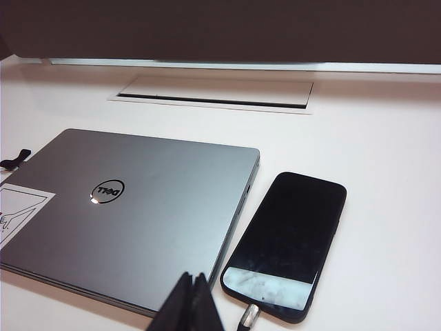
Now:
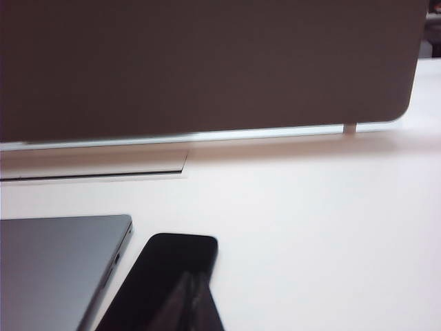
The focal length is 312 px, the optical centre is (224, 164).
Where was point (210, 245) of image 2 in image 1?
[338, 194]
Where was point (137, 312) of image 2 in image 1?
[269, 243]
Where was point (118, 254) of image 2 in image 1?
[249, 186]
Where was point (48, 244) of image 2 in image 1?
[190, 167]
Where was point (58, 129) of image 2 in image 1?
[188, 51]
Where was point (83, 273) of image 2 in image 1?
[221, 199]
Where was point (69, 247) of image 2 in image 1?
[207, 173]
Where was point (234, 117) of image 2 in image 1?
[375, 47]
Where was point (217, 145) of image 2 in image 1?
[347, 79]
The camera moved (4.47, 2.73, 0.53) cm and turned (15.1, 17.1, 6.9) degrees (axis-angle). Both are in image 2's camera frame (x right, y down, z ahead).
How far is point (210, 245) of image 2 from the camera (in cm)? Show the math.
Same point in image 1: (338, 194)
Lens distortion: small
Corrected for the turn = (338, 194) rotated by (-15.1, -17.1, -6.9) degrees = (251, 268)
Shift in x = 251 - 210 = 41 px
Pixels from centre = 251 - 224 = 27 px
Depth = (focal length * move right - pixels from centre * move ahead) / shift = (312 * 4.47 - 27 * 0.53) / 41 = (1394.64 - 14.31) / 41 = 1380.33 / 41 = 33.7 cm
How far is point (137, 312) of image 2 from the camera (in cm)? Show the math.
Same point in image 1: (269, 243)
Lens distortion: small
Corrected for the turn = (269, 243) rotated by (-15.1, -17.1, -6.9) degrees = (190, 338)
Shift in x = 190 - 137 = 53 px
Pixels from centre = 190 - 224 = -34 px
Depth = (focal length * move right - pixels from centre * move ahead) / shift = (312 * 4.47 - (-34) * 0.53) / 53 = (1394.64 - (-18.02)) / 53 = 1412.66 / 53 = 26.7 cm
